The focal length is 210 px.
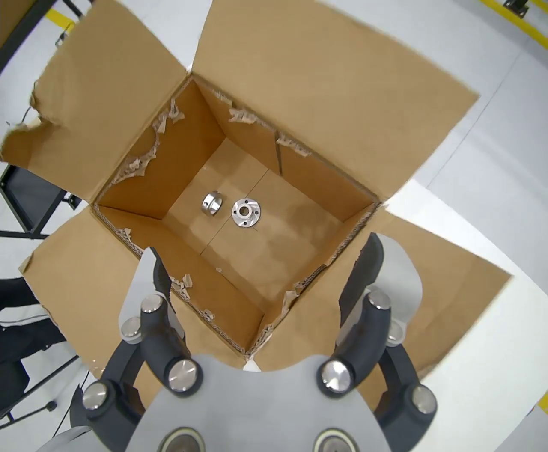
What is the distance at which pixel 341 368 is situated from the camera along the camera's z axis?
5.7 centimetres

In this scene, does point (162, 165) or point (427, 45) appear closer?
point (162, 165)

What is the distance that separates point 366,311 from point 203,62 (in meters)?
0.347

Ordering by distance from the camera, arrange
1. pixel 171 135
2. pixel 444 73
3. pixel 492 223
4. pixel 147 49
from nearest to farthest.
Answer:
pixel 444 73, pixel 147 49, pixel 171 135, pixel 492 223

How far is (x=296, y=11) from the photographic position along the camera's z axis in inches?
8.31

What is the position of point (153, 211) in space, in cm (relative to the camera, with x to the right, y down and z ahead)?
(-22.1, -2.5, 39.3)

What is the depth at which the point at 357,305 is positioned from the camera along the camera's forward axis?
0.079m

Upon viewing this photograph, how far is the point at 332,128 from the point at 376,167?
64mm

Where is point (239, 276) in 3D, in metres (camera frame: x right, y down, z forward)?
(-0.057, 0.101, 0.402)

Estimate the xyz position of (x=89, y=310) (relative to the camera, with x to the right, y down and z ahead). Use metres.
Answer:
(-0.219, 0.104, 0.245)

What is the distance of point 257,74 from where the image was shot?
0.815ft

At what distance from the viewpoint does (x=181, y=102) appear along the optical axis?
0.287 meters

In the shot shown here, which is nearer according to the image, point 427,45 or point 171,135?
point 171,135

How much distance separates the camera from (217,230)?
41.4cm

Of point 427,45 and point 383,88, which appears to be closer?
point 383,88

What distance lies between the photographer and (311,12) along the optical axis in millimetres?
205

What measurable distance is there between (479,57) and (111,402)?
180.8 cm

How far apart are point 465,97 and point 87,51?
1.288ft

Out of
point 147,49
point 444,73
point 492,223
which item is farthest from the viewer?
point 492,223

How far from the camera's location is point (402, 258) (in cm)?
8.7

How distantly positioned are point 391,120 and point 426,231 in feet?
0.377

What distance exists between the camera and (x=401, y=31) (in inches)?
41.72

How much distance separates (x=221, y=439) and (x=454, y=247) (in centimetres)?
22.7
